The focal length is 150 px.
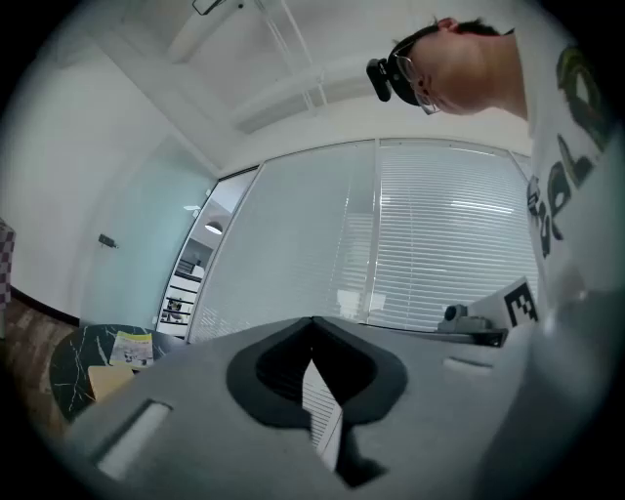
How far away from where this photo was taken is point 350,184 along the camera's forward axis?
0.820 m

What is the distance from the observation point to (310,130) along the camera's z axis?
1242 millimetres

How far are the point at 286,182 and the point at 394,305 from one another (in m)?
1.035

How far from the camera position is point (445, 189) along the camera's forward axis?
0.594m

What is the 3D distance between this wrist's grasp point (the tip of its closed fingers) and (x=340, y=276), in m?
0.550

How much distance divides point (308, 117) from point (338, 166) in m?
1.157

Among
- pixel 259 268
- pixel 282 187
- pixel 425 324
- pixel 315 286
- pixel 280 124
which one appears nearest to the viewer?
pixel 425 324

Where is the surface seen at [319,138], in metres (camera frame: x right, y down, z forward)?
(0.055, -0.959, 1.108)

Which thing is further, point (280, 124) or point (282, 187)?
point (280, 124)

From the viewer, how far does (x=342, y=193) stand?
2.668ft

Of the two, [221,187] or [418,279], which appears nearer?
[418,279]

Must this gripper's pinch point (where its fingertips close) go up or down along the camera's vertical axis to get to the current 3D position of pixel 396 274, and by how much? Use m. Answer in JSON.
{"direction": "down", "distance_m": 0.057}

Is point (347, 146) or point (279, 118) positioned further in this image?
point (279, 118)

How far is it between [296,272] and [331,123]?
140.5cm

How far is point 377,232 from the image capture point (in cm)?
65.8

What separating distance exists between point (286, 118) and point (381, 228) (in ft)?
7.095

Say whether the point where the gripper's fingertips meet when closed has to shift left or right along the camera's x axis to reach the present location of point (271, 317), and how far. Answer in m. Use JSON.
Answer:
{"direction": "left", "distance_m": 0.214}

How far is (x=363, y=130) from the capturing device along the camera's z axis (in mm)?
945

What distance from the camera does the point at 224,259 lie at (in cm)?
97.4

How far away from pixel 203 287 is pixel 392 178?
57.33 inches

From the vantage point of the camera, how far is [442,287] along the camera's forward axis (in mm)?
471

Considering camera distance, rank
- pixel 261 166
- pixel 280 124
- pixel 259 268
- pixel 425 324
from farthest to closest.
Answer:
pixel 280 124
pixel 261 166
pixel 259 268
pixel 425 324

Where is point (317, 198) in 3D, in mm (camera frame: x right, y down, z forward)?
(27, -300, 864)

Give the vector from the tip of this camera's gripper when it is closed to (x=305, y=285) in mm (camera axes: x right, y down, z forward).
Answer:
(-47, 124, 576)

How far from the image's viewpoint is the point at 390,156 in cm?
79.6

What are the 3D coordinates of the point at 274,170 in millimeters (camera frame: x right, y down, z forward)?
(-335, -680, 1177)

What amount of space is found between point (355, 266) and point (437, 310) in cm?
38.6
